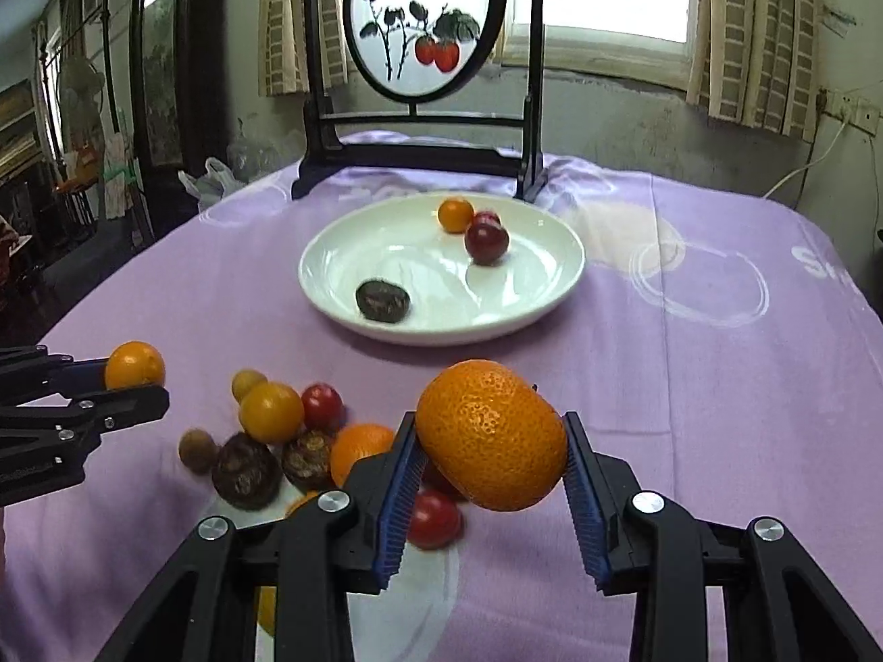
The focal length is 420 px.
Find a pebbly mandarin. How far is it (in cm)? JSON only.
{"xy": [492, 444], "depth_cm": 9.6}
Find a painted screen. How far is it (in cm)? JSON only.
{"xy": [423, 3], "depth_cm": 41.2}
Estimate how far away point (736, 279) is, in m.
0.38
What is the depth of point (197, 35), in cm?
96.7
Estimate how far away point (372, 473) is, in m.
0.09
